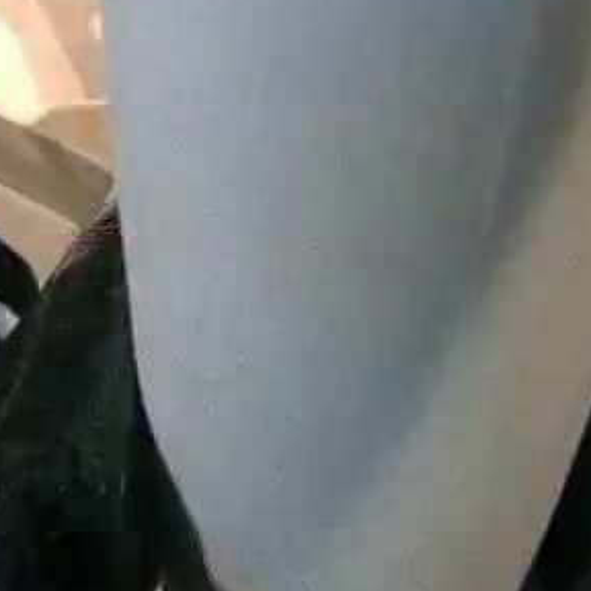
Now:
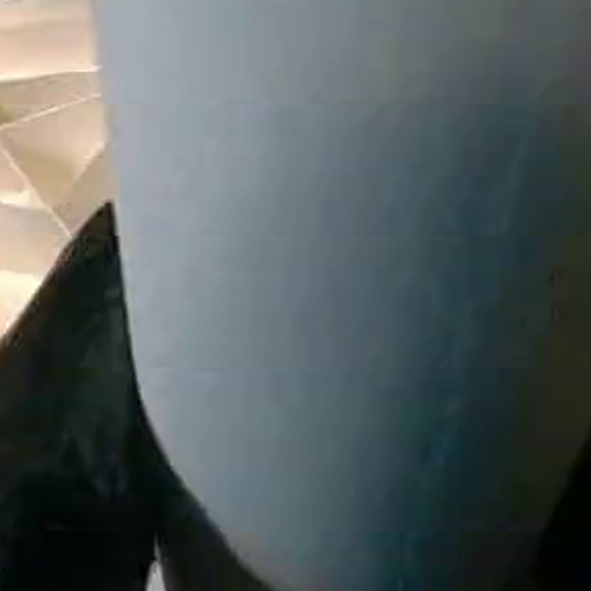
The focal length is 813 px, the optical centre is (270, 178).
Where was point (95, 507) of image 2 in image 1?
on the gripper
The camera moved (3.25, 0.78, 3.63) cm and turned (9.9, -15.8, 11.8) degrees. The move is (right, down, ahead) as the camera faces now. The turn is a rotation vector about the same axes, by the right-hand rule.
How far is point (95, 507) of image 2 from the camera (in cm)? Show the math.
Same point in image 1: it moves with the camera, so can't triangulate
Estimated depth ≈ 6.5 cm
